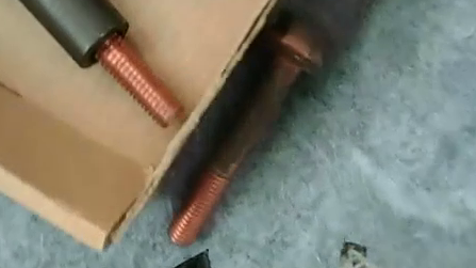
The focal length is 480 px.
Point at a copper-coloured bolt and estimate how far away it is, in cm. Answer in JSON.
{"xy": [297, 50], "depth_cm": 12.4}
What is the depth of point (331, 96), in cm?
13.7
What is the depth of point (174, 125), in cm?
14.7
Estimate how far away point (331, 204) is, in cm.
14.7
